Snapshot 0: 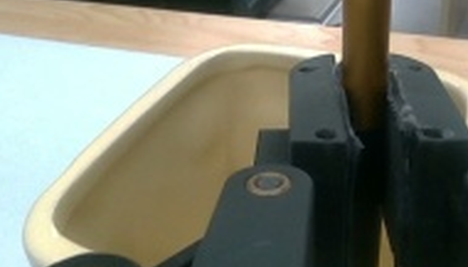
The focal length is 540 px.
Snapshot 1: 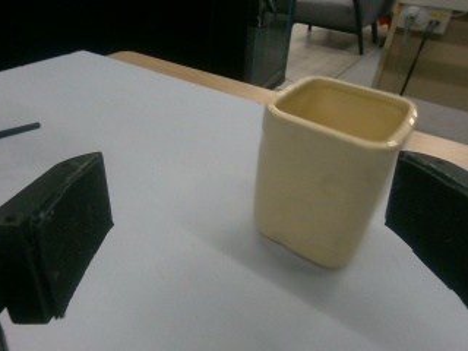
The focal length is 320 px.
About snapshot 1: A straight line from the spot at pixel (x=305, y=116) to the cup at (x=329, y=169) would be 8.3 centimetres long.
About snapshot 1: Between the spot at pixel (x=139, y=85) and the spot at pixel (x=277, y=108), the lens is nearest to the spot at pixel (x=277, y=108).
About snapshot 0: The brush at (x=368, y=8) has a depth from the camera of 9.6 centimetres.
